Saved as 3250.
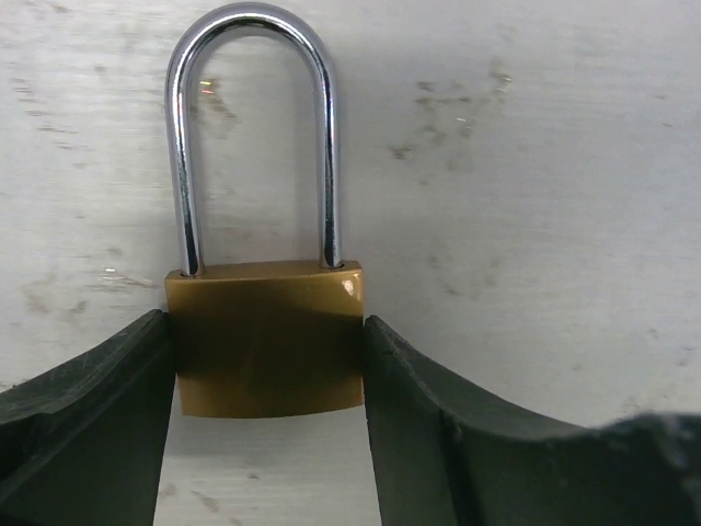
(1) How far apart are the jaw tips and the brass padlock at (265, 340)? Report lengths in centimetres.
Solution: 1.1 cm.
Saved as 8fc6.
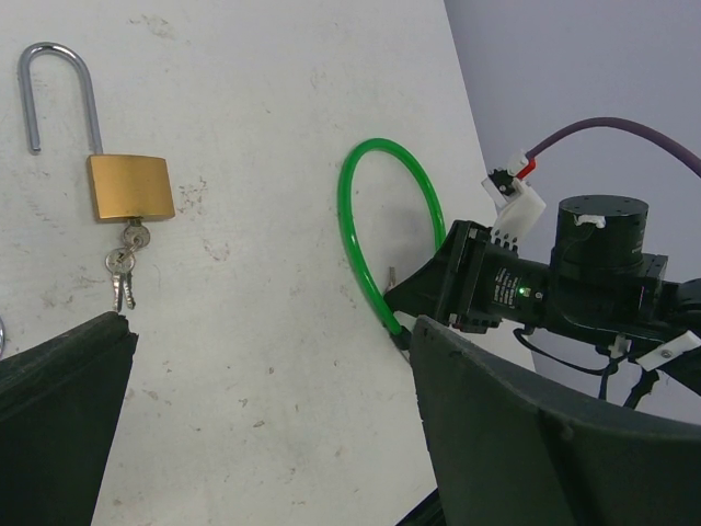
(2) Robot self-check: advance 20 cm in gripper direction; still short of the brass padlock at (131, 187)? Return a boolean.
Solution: False
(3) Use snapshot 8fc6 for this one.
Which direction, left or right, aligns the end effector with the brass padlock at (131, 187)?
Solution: Left.
